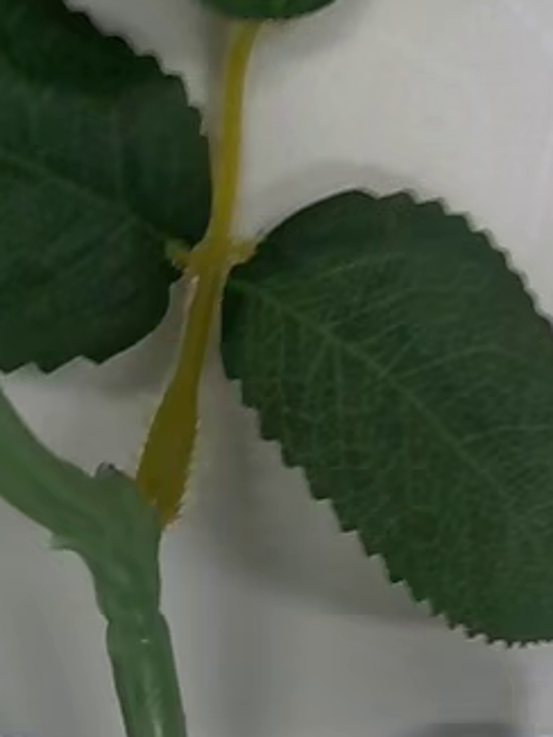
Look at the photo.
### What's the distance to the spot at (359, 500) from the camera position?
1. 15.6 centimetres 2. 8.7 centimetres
2

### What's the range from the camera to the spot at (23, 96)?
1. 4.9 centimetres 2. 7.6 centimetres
2

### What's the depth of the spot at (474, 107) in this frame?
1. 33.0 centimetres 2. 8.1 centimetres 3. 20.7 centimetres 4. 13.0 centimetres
2

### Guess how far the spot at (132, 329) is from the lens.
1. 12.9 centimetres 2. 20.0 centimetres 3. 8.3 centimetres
3

